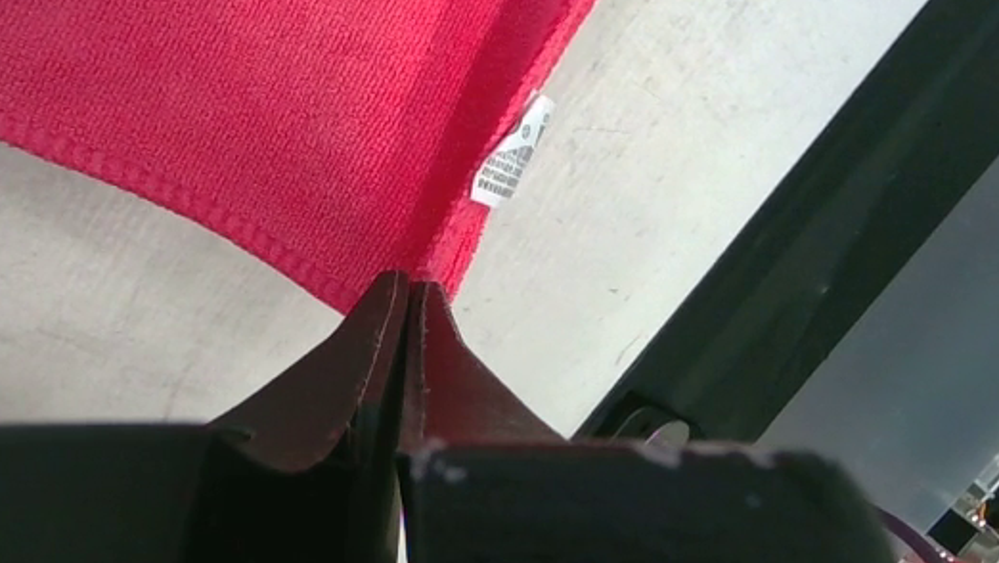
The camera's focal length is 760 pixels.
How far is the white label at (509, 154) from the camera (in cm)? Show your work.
Physical size ≈ 2.5 cm
Endpoints: (485, 203), (539, 95)
Size in pixels = sqrt((539 - 485)^2 + (203 - 95)^2) = 121 px
Distance from the camera = focal length * physical size / size in pixels = 760 * 2.5 / 121 = 15.7 cm
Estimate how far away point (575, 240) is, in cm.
26.9
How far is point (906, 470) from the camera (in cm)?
54.0
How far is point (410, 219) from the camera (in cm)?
17.0
